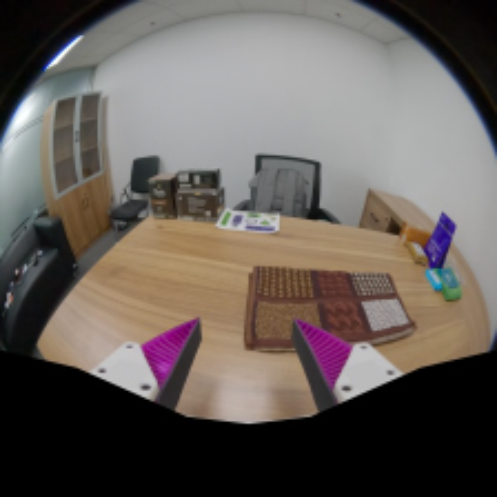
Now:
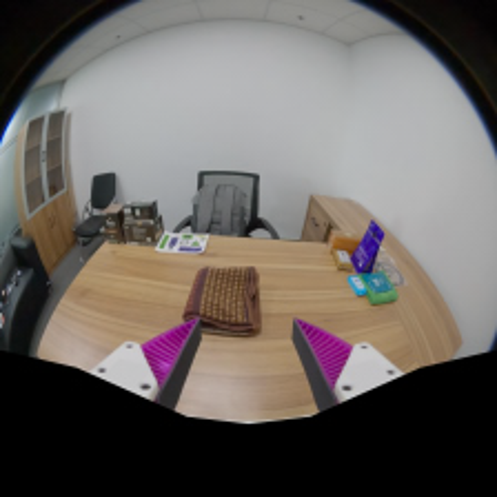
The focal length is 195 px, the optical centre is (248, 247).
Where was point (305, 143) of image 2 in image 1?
[359, 136]
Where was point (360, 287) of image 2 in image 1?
[437, 281]
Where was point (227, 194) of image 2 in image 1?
[289, 178]
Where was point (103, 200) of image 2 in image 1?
[144, 184]
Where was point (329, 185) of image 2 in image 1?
[383, 182]
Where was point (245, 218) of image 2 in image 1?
[307, 206]
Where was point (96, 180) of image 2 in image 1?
[137, 164]
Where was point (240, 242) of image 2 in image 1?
[317, 226]
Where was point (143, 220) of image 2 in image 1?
[202, 190]
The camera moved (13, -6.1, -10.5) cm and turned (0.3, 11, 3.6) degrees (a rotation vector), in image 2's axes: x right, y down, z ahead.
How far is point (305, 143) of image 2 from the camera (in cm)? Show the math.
Match in image 1: (359, 136)
Lens distortion: too large to triangulate
Depth by eye ≈ 153.0 cm
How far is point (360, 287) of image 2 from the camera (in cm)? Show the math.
Match in image 1: (437, 281)
Lens distortion: too large to triangulate
Depth by eye ≈ 56.0 cm
